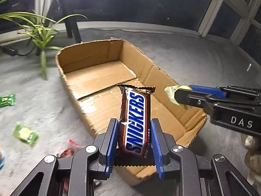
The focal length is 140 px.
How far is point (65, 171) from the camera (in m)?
0.06
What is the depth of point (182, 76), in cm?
40.0
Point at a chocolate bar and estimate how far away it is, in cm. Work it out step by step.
Location: (135, 122)
Endpoints: (119, 119), (150, 122)
Size in pixels = sqrt((150 - 119)^2 + (122 - 119)^2) = 31 px
Actual size ≈ 2.5 cm
Depth = focal length * actual size / size in pixels = 140 * 2.5 / 31 = 11.3 cm
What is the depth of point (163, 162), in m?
0.07
